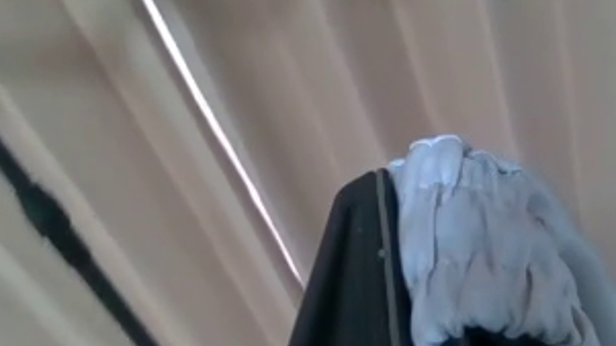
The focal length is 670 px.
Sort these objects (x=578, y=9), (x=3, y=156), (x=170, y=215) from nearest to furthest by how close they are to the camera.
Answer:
(x=3, y=156), (x=578, y=9), (x=170, y=215)

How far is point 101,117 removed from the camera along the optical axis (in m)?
0.965

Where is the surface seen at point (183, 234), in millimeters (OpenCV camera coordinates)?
(-199, 99, 1102)

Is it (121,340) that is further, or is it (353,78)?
(121,340)

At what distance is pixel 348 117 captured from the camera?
3.088ft

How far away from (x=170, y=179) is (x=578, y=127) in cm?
61.1

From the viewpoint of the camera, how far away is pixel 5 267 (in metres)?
1.124

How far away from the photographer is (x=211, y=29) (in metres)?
0.862

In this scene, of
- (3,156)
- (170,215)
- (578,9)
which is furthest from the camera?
(170,215)

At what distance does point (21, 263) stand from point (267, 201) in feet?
1.359

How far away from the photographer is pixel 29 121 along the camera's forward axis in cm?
92.6

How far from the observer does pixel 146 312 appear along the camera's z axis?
114.3 cm

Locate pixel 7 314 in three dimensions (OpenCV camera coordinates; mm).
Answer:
(-529, 250, 1212)

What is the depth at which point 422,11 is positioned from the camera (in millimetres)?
863

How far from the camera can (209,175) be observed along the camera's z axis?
3.279ft

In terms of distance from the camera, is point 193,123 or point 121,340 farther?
point 121,340

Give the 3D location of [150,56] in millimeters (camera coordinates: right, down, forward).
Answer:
(-196, -146, 877)

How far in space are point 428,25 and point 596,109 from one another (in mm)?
283

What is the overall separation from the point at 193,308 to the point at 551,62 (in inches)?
27.88

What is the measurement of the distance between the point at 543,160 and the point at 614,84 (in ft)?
0.478

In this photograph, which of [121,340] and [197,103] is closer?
[197,103]

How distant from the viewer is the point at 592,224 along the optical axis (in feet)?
3.503

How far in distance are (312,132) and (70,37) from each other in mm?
339
